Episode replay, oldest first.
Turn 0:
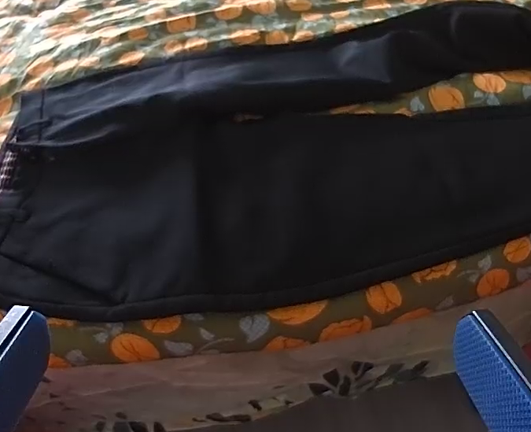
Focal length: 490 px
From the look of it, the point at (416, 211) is 423 mm from the camera.
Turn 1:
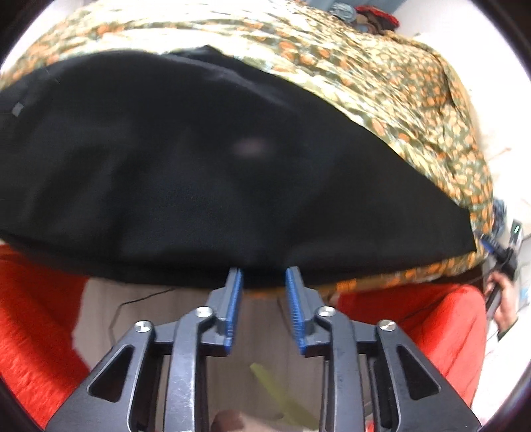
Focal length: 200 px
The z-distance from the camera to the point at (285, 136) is 167 mm.
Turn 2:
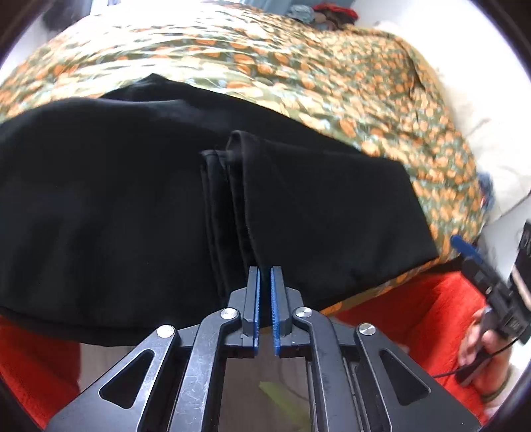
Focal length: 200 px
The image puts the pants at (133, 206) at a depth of 120 mm.
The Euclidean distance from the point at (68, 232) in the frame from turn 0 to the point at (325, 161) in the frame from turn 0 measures 255 mm.
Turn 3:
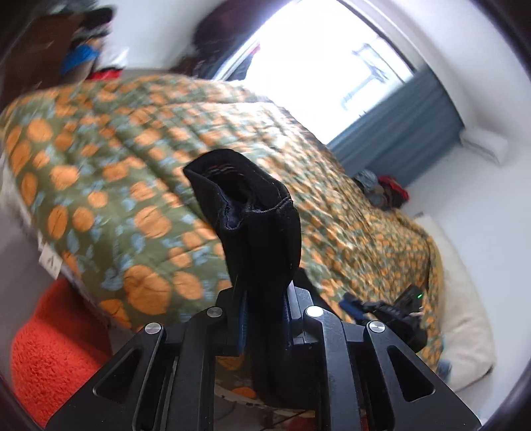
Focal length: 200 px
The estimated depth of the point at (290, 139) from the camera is 1119 mm.
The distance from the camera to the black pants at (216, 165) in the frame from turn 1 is 141 mm.
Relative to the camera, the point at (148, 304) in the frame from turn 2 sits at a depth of 104 mm.
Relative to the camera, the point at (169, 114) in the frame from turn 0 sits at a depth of 499 mm.
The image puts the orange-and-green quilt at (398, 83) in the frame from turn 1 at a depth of 622 mm.
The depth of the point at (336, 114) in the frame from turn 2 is 321 mm.
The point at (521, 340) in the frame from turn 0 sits 596 mm from the camera.
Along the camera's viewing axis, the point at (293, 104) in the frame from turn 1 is 187 mm out.
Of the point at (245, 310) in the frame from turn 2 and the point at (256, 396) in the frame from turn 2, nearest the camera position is the point at (245, 310) in the frame from turn 2.
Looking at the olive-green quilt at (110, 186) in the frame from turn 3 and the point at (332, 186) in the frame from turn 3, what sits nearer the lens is the olive-green quilt at (110, 186) in the frame from turn 3.
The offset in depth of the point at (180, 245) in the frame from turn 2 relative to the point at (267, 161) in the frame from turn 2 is -54 mm.
